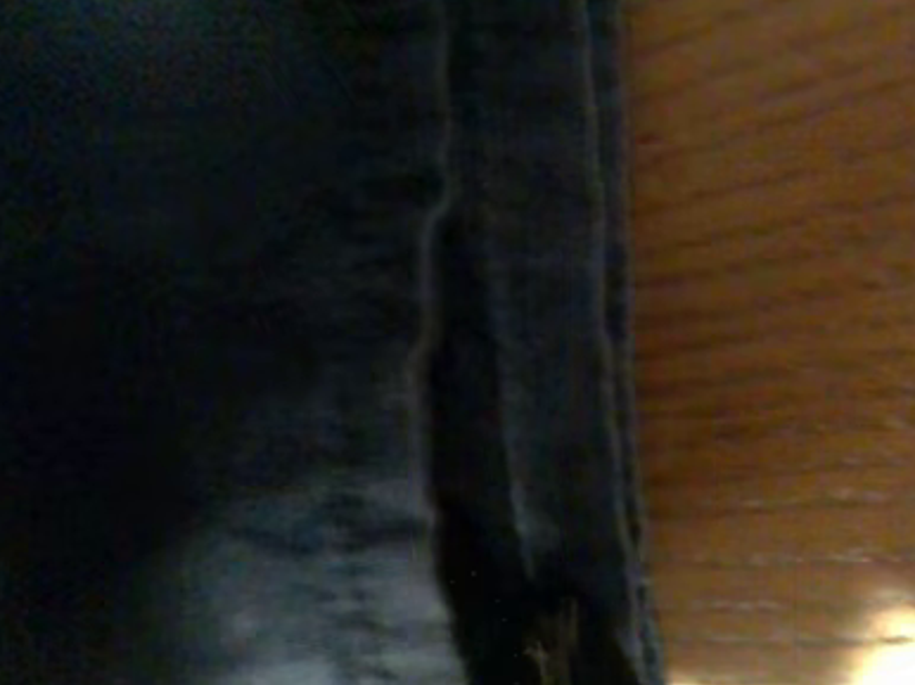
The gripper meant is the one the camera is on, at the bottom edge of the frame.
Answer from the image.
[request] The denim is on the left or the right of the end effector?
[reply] left
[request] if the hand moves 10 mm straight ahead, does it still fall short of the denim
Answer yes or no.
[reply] Yes.
